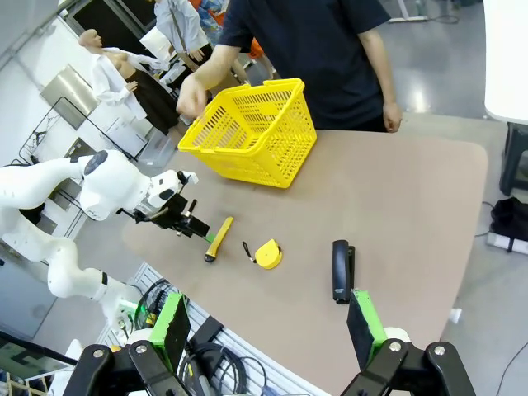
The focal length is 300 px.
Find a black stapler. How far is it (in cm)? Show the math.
Location: (341, 269)
Opposite edges: (343, 240), (343, 304)
Span in the image = 304 − 240 = 64 px
True span ≈ 11.9 cm
Distance = focal length × true span / span in the image = 300 × 11.9 / 64 = 55.8 cm
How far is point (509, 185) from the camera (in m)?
1.161
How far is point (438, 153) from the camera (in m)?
0.593
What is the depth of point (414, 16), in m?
2.570
